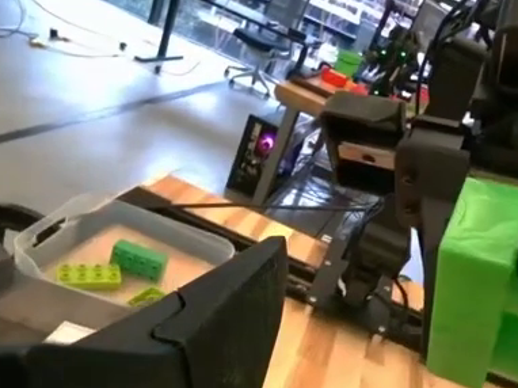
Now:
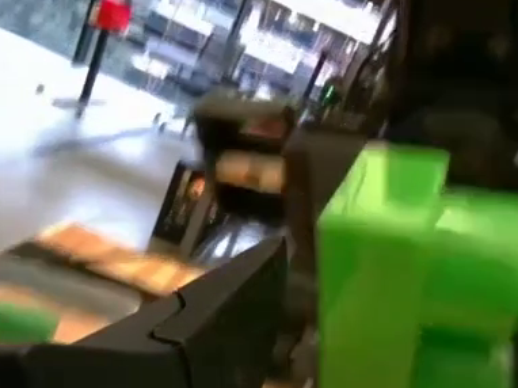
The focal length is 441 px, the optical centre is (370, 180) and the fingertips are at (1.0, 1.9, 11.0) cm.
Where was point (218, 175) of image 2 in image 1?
[339, 156]
